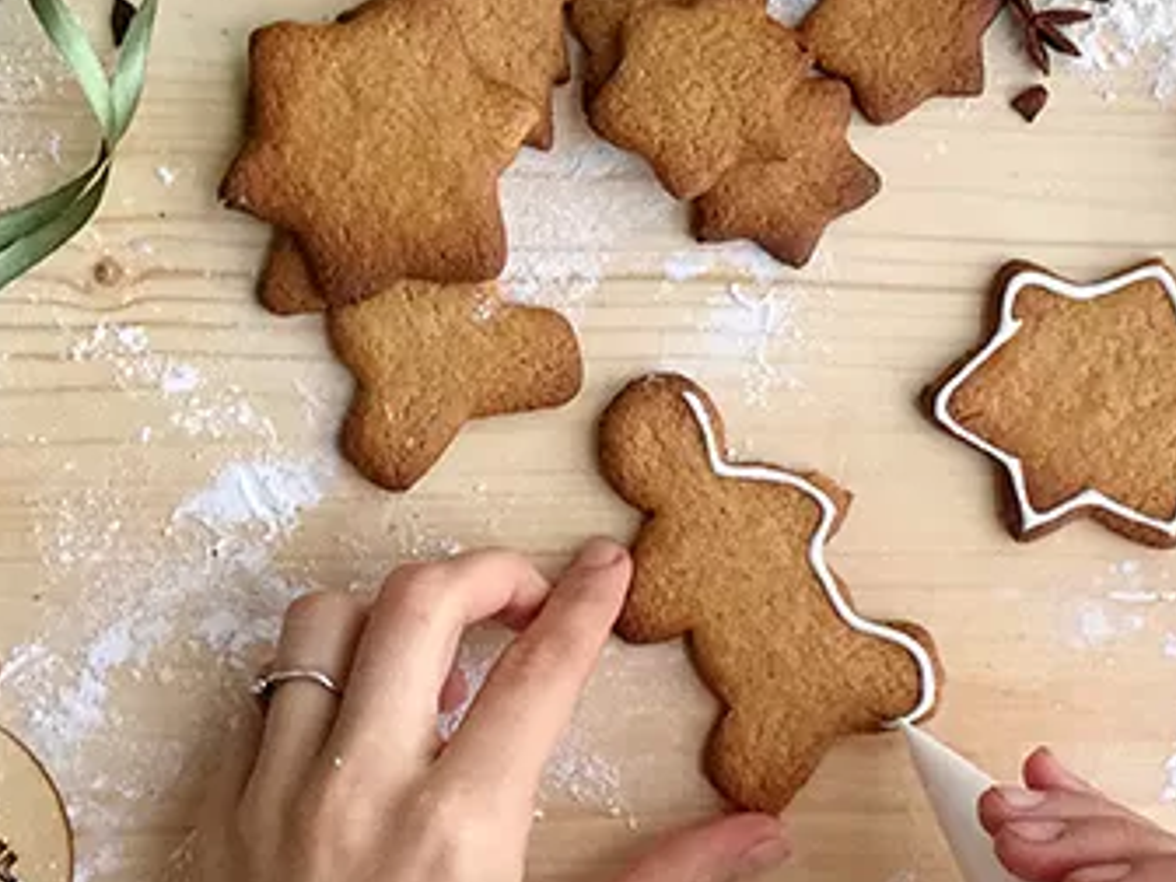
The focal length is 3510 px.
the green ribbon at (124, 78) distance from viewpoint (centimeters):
81.1
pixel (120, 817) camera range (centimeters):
81.7
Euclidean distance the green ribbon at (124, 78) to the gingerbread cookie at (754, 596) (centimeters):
18.9
